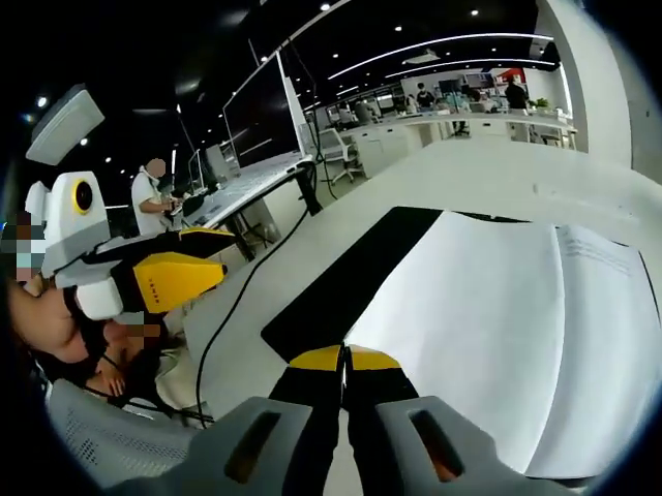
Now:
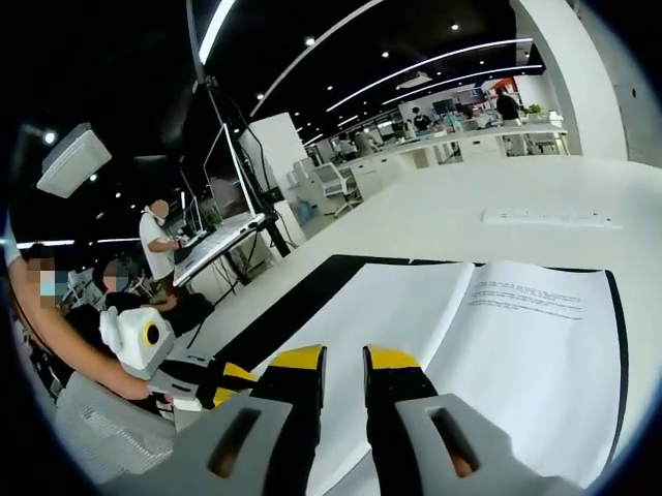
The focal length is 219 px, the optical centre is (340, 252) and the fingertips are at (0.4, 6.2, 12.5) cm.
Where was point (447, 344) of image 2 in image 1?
[569, 285]
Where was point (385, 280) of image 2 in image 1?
[472, 232]
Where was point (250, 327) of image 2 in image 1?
[320, 279]
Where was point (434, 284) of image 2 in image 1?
[531, 238]
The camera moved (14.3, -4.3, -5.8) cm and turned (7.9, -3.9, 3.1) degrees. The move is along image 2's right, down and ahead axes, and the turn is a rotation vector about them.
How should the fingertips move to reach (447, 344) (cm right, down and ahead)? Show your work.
Match in image 1: (569, 285)
Lens distortion: too large to triangulate
Estimated depth ≈ 15.9 cm
Right of the camera ≈ 9.1 cm
Down from the camera ≈ 7.8 cm
Offset = (right, down, depth) - fingertips = (9.1, 7.8, 15.9) - (0.4, 6.2, 12.5) = (8.7, 1.6, 3.4) cm
Would the fingertips close on that exact spot? no
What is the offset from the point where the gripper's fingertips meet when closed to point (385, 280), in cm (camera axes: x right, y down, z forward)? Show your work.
Match in image 1: (472, 232)
Lens distortion: too large to triangulate
Estimated depth ≈ 29.9 cm
Right of the camera ≈ 6.3 cm
Down from the camera ≈ 3.9 cm
Offset = (right, down, depth) - fingertips = (6.3, 3.9, 29.9) - (0.4, 6.2, 12.5) = (5.9, -2.3, 17.4) cm
Would the fingertips close on that exact spot? no
